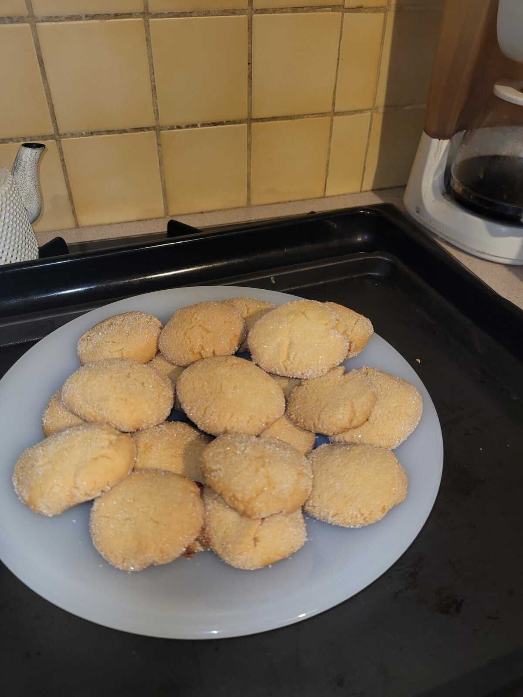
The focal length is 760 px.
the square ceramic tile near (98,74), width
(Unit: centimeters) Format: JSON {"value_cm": 10.3}
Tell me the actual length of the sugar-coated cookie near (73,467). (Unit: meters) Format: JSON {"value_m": 0.072}
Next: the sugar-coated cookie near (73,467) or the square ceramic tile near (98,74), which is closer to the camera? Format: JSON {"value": "sugar-coated cookie"}
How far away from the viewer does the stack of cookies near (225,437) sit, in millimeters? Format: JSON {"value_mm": 445}
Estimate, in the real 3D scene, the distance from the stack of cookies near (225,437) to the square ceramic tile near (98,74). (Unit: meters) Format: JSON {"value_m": 0.362}
